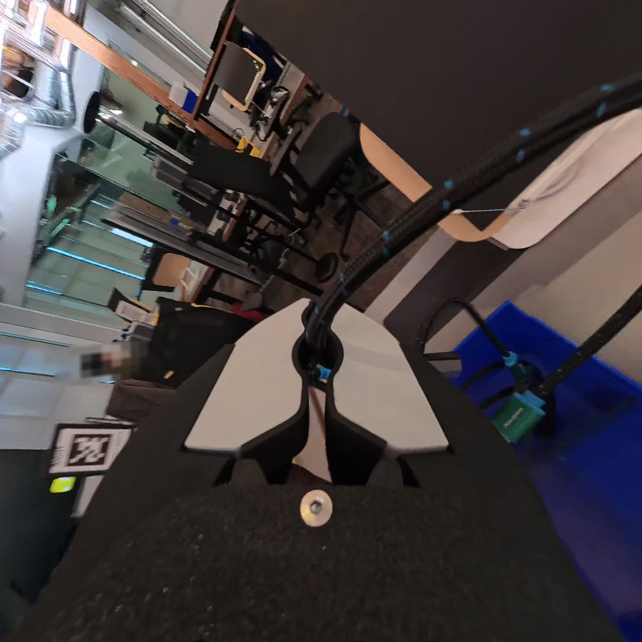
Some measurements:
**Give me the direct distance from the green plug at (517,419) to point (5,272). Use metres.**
6.727 m.

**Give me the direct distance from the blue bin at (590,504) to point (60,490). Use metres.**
3.884 m.

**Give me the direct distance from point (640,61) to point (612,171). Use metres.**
0.146 m.

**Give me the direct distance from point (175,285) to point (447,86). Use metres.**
2.704 m.

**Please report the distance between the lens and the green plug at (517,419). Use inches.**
10.4 in.

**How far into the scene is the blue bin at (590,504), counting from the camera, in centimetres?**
30.8 cm.

